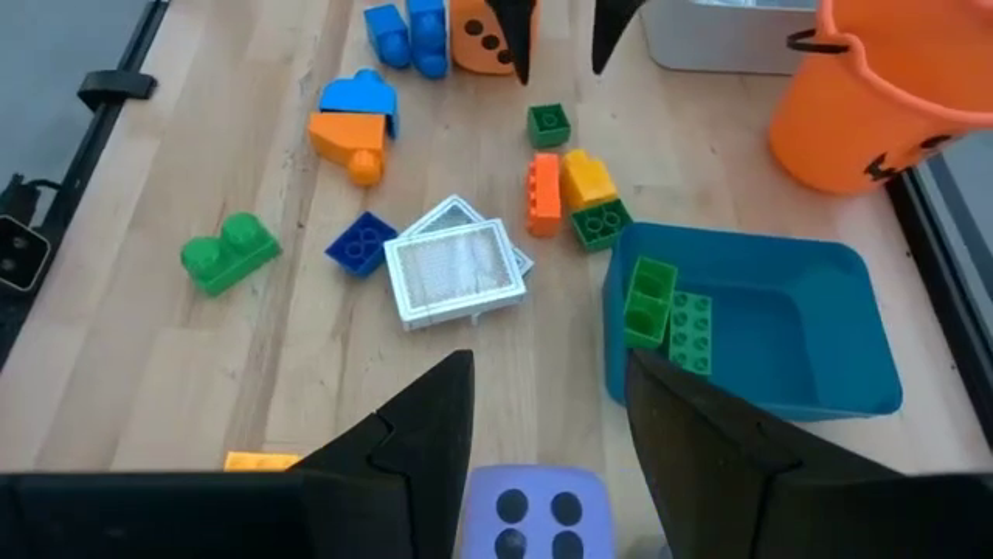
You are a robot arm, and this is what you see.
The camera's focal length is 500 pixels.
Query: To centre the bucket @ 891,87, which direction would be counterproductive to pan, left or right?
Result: left
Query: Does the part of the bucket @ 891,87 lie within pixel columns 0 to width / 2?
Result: no
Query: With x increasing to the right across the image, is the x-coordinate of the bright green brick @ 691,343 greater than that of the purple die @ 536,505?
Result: yes
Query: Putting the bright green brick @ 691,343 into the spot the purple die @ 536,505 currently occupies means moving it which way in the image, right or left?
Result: left
